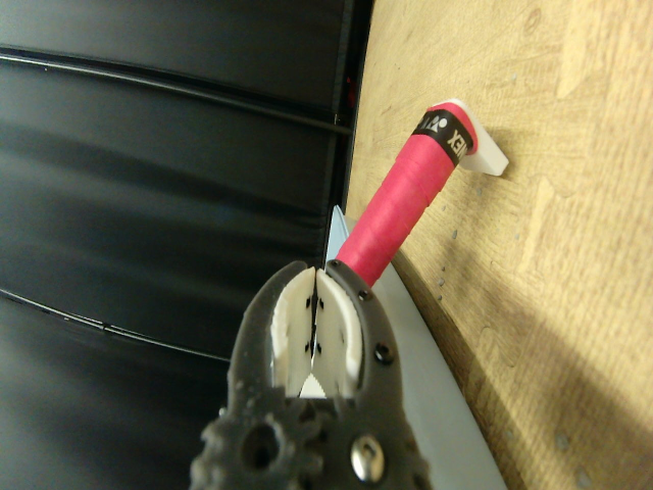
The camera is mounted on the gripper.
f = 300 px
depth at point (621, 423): 6.6 cm
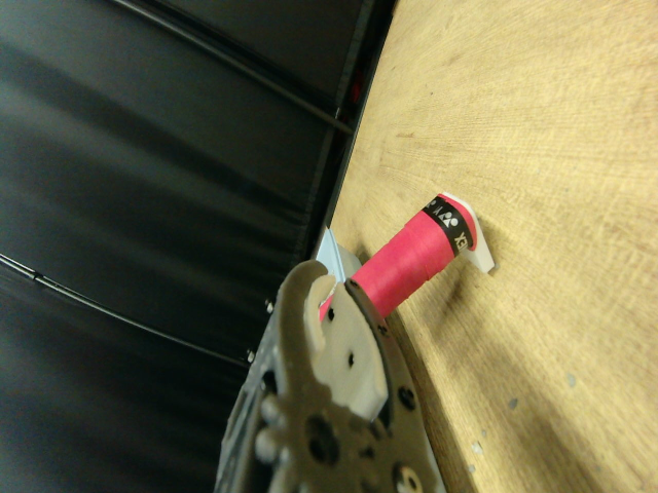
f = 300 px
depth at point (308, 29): 55.1 cm
